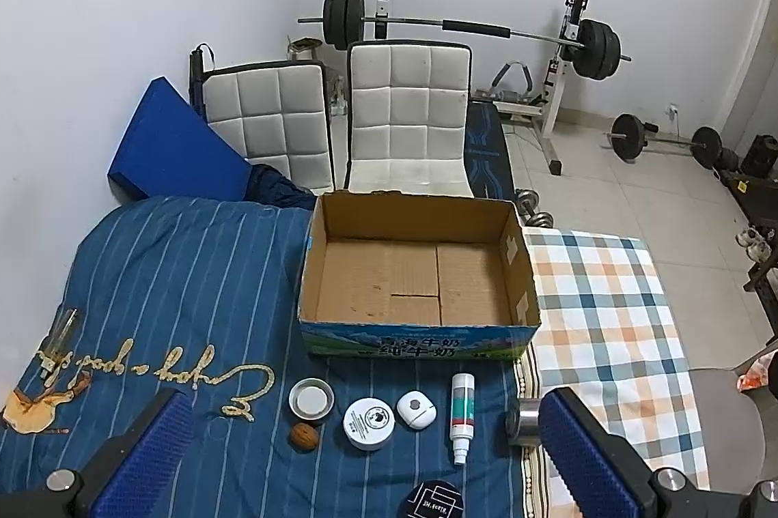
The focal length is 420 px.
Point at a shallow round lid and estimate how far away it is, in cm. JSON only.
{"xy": [312, 398], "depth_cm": 57.0}
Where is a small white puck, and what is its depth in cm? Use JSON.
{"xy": [417, 409], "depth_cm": 55.9}
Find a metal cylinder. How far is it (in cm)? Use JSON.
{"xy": [524, 420], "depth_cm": 50.0}
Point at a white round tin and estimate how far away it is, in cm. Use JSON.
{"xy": [369, 422], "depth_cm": 53.5}
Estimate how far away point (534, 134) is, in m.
2.30
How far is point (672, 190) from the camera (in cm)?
205.0
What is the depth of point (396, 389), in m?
0.59
